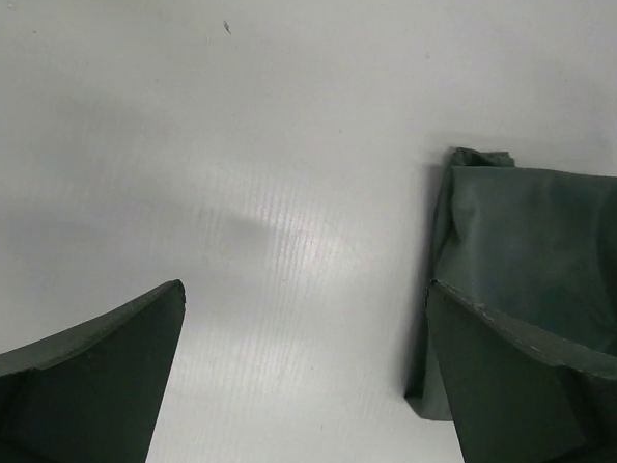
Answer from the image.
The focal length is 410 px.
the camera and the spot at (494,5) less than 40 cm apart? Yes or no? yes
Which of these is closer to the viewer: the spot at (465,142) or the spot at (121,188)? the spot at (121,188)
Find the difference in distance from the camera, the spot at (330,103) versus the spot at (97,276). Answer in cm. about 3.6 cm
What's the straight distance from the spot at (494,5) over to the spot at (465,142) (cm)? about 9.8 cm
Please tell me the depth of the spot at (566,193) as seen from the camera. Answer in cm. about 29.2 cm
I'd like the distance from the camera to the spot at (295,314). Answer in cm. about 25.7 cm
Compute the norm of the vector from the spot at (330,103) to the spot at (121,188). Answer in cm. about 13.3 cm
